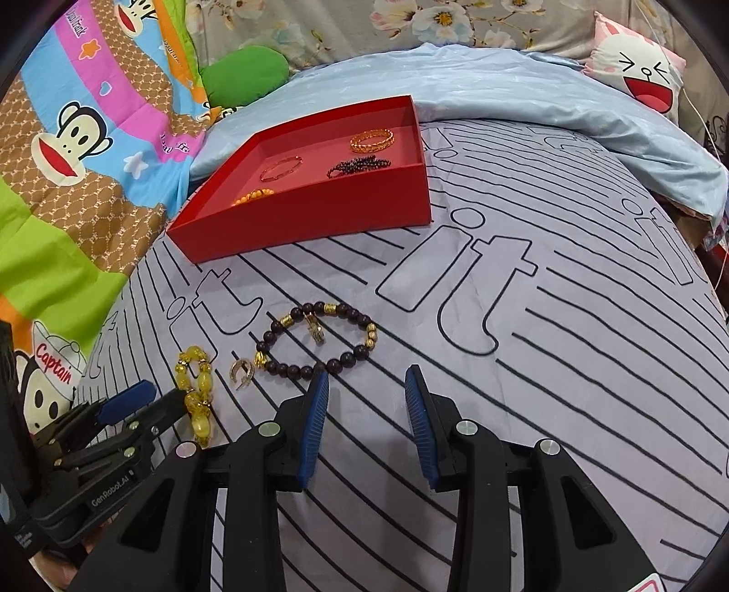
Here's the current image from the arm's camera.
**Would you say the surface at (365, 329) or the surface at (535, 385) is farther from the camera?**
the surface at (365, 329)

**Is the camera more than 0.4 meters away from the surface at (216, 217)? Return a boolean.**
false

**If I'm looking through this camera, how far away is the surface at (597, 258)? Measure in meters. No need to be exact.**
0.14 meters

